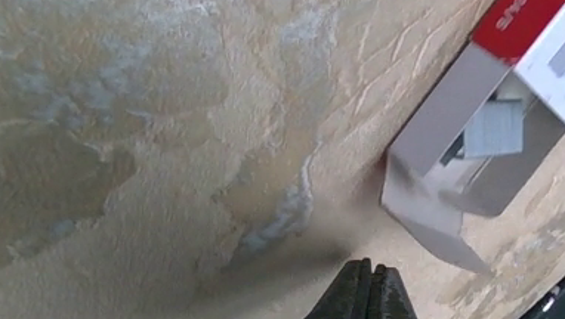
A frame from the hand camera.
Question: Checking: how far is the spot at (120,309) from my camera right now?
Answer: 0.127 m

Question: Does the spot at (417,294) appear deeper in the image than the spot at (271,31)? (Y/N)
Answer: Y

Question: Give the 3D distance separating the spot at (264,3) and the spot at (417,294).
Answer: 0.111 m

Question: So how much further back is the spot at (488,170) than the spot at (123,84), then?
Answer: 0.052 m

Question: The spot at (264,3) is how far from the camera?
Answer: 0.104 m

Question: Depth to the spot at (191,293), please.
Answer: 0.134 m

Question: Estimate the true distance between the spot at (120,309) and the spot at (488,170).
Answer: 0.089 m

